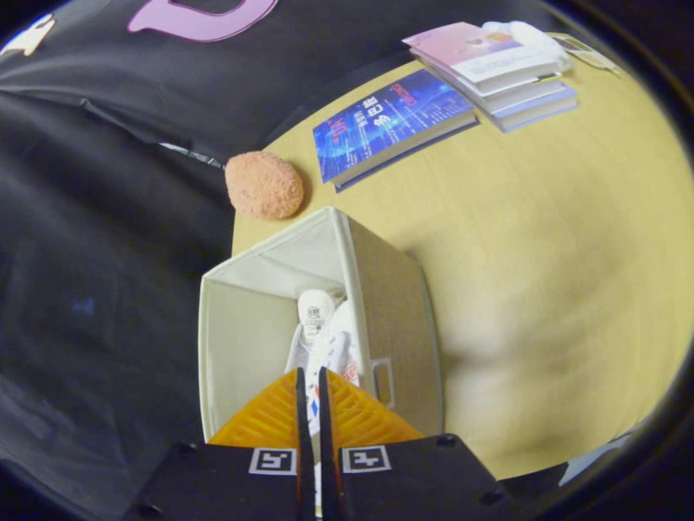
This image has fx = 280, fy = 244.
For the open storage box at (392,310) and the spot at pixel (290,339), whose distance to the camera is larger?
The spot at pixel (290,339)
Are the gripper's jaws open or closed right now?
The gripper is nearly closed, with only a narrow gap between its jaws.
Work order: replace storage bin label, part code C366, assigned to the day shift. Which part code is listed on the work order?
C366
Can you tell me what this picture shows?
A gripper with orange fingers reaches over an open fabric bin holding white items, on a wooden-looking table with books and a fuzzy peach-colored object, beside black fabric.
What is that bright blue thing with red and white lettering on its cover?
It is a thick book.
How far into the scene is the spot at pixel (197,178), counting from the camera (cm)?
Approximately 66.8 centimetres
